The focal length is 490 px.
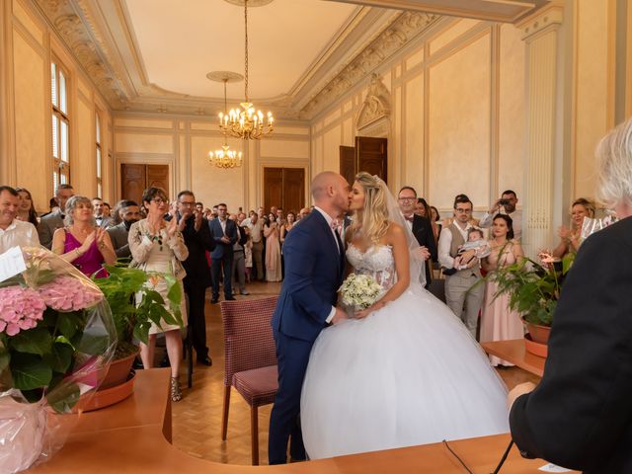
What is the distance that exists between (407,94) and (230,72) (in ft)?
16.1

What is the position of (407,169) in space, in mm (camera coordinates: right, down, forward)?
(1643, -1217, 8750)

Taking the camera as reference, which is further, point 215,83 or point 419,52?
point 215,83

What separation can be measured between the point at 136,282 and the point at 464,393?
1516 mm

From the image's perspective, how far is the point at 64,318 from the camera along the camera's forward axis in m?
1.22

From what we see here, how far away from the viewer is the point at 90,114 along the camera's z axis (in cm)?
1116

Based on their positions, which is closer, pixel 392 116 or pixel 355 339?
pixel 355 339

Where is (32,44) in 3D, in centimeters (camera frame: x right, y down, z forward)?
(-404, -273, 693)

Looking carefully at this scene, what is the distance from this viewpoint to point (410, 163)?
8617mm

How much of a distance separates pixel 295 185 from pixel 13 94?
9.74 meters

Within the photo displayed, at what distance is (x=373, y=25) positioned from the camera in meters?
8.46

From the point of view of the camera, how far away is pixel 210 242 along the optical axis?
4516 millimetres

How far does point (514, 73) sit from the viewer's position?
5.99 meters

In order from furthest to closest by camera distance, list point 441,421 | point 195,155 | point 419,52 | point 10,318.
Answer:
1. point 195,155
2. point 419,52
3. point 441,421
4. point 10,318

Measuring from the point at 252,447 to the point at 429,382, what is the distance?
1135 millimetres

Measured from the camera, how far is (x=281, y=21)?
28.3ft

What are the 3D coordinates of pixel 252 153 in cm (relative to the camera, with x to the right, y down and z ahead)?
(-197, -258, 1502)

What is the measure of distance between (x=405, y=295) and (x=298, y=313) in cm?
62

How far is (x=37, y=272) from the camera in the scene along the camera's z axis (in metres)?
1.21

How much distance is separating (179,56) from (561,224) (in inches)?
343

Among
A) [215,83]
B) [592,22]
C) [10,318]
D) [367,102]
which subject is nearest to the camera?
[10,318]

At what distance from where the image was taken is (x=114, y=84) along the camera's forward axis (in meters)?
11.9
